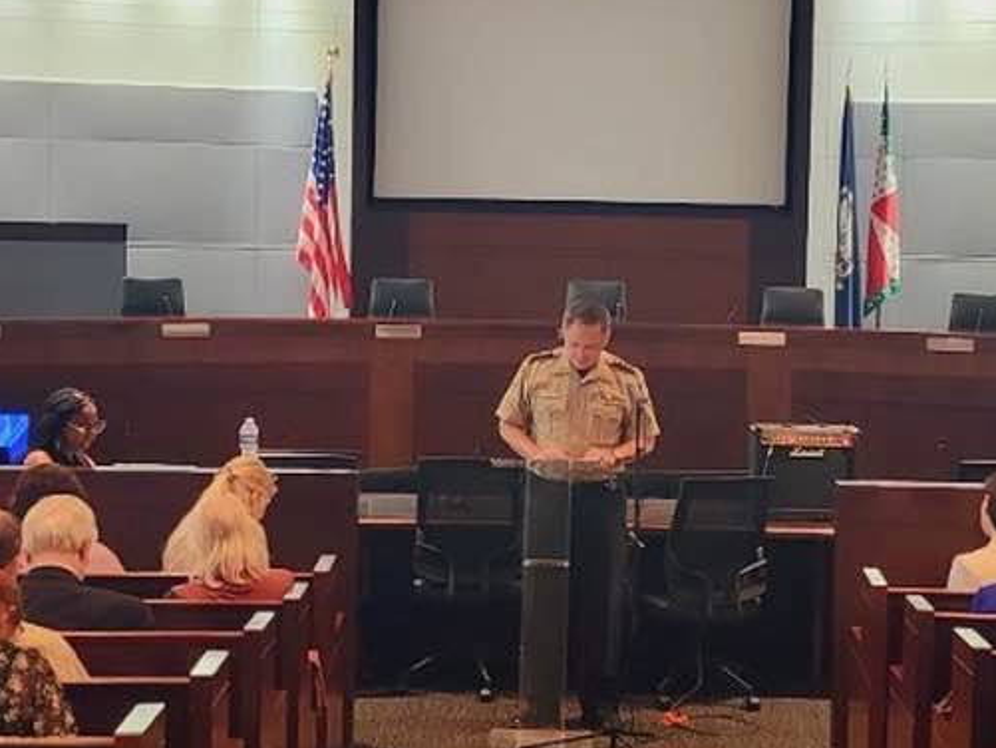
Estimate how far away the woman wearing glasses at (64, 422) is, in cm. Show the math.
Edge pixels: (30, 427), (104, 427)
Real span ≈ 26.7 cm
Span in the image = 104 − 30 = 74 px
Focal length ≈ 2030 px
Distance = focal length × real span / span in the image = 2030 × 26.7 / 74 = 732.4 cm
